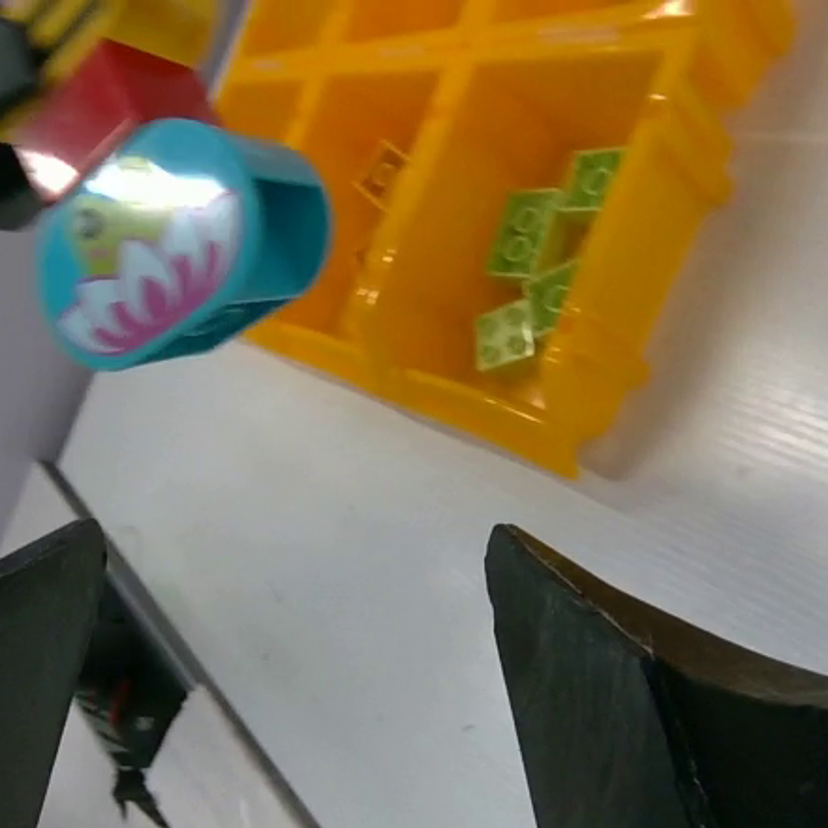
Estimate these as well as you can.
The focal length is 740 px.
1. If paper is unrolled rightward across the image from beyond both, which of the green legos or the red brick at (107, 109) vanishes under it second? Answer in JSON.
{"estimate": "the green legos"}
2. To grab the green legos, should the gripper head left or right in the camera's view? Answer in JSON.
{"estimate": "right"}
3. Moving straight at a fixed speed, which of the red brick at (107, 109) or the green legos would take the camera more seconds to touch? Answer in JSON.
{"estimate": "the green legos"}
